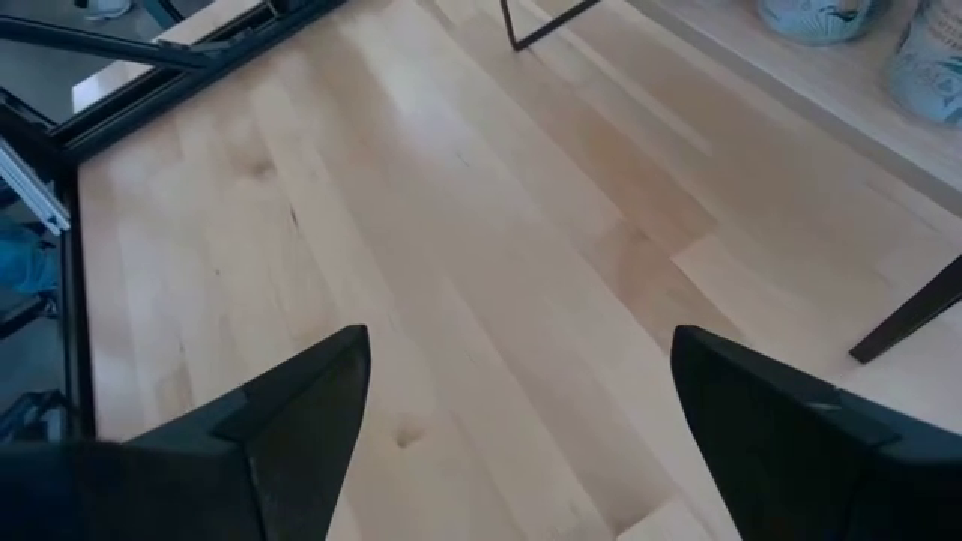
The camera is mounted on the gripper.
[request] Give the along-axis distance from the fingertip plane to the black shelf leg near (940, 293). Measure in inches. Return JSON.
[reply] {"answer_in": 4.0}
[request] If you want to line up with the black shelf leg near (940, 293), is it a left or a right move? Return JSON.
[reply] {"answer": "right"}
